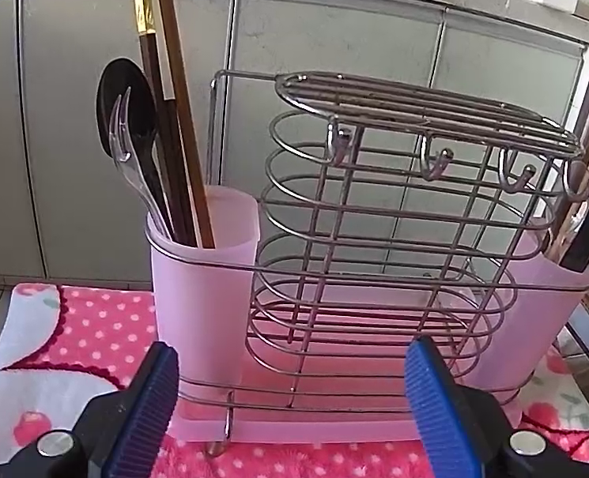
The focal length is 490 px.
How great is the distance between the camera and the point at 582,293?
0.264m

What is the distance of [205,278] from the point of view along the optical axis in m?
0.238

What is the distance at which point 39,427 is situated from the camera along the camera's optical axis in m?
0.296

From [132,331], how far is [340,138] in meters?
0.286

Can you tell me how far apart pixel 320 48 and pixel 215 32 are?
0.190 m

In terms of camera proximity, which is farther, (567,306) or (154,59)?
(567,306)

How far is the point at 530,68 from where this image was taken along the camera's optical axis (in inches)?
35.44

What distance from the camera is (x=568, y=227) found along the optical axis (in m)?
0.284

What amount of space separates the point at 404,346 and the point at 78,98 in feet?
2.402

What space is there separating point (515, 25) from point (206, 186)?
855 mm

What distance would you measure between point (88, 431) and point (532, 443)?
8.3 cm

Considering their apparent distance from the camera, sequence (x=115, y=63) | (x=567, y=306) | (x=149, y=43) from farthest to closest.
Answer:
1. (x=567, y=306)
2. (x=149, y=43)
3. (x=115, y=63)

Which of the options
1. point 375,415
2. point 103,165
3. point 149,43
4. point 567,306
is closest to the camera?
point 149,43

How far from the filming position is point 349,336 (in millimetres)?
362

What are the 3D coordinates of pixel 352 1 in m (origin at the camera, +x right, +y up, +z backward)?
(0.103, 0.419, -0.783)

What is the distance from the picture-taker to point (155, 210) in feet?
0.762

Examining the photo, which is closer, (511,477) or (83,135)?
(511,477)

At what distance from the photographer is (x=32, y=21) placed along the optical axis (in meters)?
0.703

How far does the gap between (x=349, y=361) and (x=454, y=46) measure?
0.738 meters

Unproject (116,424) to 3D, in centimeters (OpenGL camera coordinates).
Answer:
(-3.4, -3.6, -8.4)

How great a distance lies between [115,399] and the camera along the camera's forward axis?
9.3 cm

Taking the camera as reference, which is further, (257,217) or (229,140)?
(229,140)

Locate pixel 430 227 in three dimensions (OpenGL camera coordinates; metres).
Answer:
(0.313, 0.024, -1.091)
